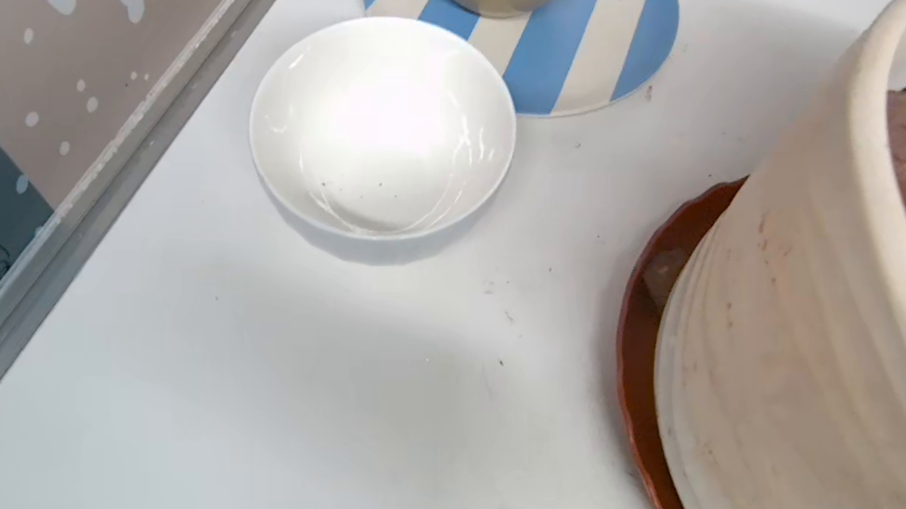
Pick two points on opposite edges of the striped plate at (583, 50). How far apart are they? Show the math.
Real span ≈ 19.7 cm
Edge pixels: (367, 11), (678, 16)
Span in pixels = √((678 − 367)² + (16 − 11)²) = 311 px
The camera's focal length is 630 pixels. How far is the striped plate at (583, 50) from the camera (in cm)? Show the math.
Depth = focal length × real span ÷ span in pixels = 630 × 19.7 ÷ 311 = 39.9 cm
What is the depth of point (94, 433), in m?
0.27
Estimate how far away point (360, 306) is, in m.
0.30
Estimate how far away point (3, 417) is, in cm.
27.2
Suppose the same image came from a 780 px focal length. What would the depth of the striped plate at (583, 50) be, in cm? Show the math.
Depth = focal length × real span ÷ span in pixels = 780 × 19.7 ÷ 311 = 49.4 cm
